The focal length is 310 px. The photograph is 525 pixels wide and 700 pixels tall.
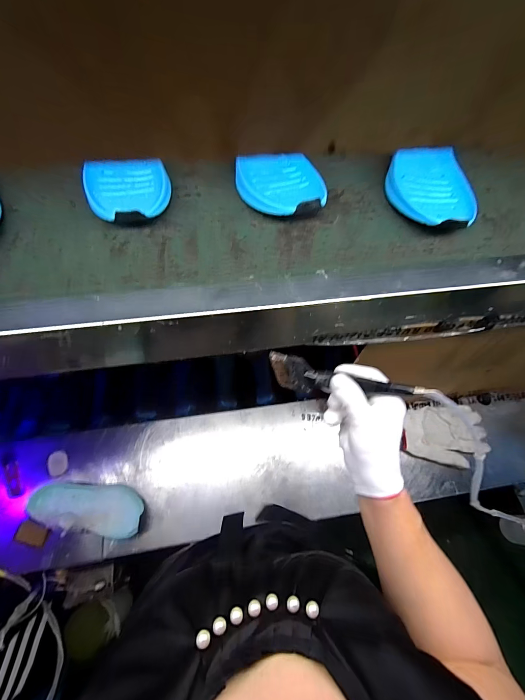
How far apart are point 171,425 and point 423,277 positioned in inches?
21.52

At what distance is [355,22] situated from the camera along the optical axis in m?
0.59

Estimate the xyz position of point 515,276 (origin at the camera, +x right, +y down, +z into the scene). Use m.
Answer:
(0.288, -0.084, 0.351)

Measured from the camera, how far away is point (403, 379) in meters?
0.68

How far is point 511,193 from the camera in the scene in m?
0.41

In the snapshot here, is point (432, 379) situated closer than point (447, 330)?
No

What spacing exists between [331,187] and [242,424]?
18.72 inches

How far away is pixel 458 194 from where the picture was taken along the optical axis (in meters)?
0.39

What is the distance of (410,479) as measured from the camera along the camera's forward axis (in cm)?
64.1

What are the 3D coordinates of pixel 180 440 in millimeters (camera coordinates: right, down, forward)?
(-172, 190, 650)

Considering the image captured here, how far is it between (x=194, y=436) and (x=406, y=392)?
468mm

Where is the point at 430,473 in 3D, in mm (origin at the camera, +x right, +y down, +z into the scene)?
(354, 260, 649)

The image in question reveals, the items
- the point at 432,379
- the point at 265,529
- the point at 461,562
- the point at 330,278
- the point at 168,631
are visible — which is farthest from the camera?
the point at 461,562

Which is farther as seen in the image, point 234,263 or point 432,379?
point 432,379

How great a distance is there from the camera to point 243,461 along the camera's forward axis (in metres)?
0.64

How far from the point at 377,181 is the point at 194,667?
52.6cm

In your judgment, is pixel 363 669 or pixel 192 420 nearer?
pixel 363 669

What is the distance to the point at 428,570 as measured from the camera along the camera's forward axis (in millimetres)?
292

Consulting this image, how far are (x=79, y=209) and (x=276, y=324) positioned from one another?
450mm

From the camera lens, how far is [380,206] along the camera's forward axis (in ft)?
1.30

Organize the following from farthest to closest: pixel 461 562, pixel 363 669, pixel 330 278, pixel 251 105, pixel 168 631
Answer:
pixel 461 562 → pixel 251 105 → pixel 330 278 → pixel 168 631 → pixel 363 669

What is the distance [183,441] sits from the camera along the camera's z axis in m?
0.65

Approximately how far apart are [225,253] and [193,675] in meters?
0.36
